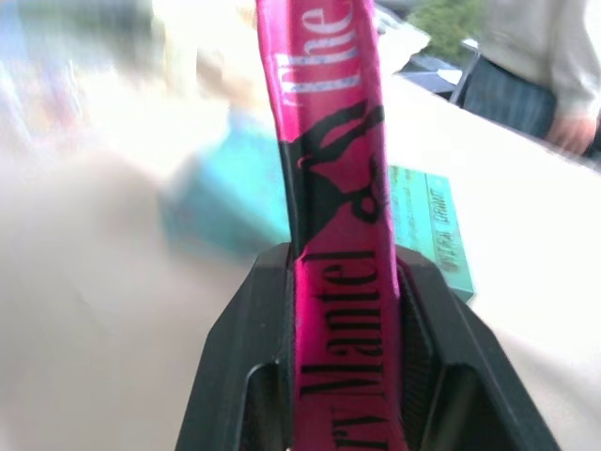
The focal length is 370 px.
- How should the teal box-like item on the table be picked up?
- It should be grasped gently by opposite sides to avoid crushing it.
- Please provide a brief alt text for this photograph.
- Gripper view over a pale, cluttered tabletop
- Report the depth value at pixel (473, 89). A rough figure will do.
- 933 millimeters
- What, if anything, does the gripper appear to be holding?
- A glossy pink strip with lettering
